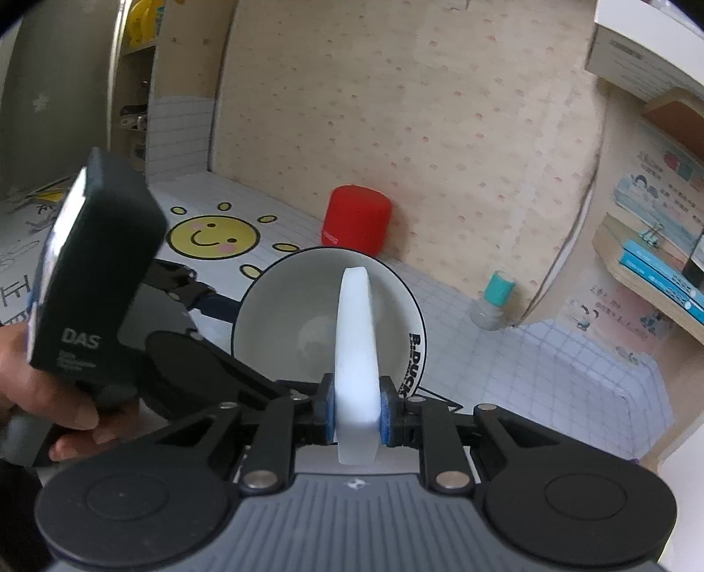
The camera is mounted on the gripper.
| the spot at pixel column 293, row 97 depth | 415 mm |
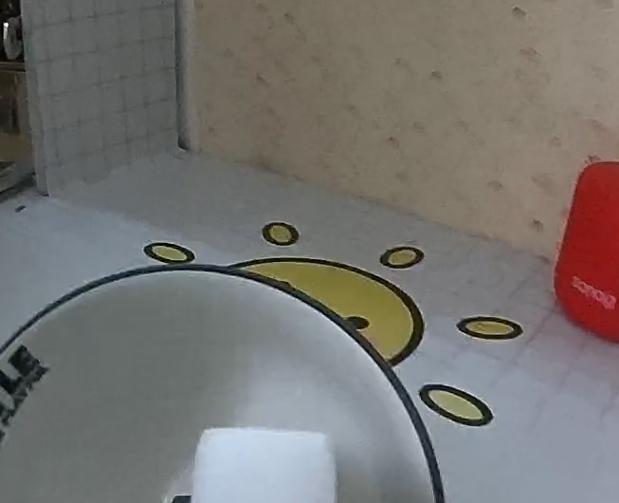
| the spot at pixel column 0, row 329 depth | 327 mm |
